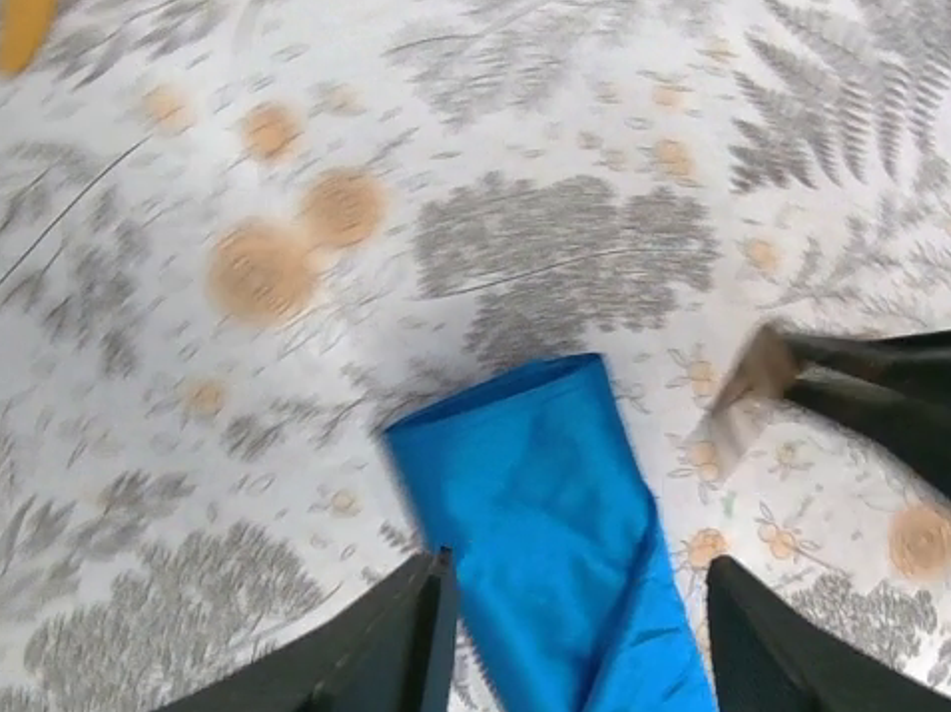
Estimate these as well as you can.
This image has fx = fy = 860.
> lateral offset of the blue cloth located at x=517, y=465 from the gripper fingers? Use a full sentence.
The TCP must translate sideways to align with the blue cloth located at x=517, y=465, by 0.026 meters left.
> In gripper-forward terms, how far away is the blue cloth located at x=517, y=465 from the tips? Use a full sentence.
The approach depth from the fingertips to the blue cloth located at x=517, y=465 is about 0.131 meters.
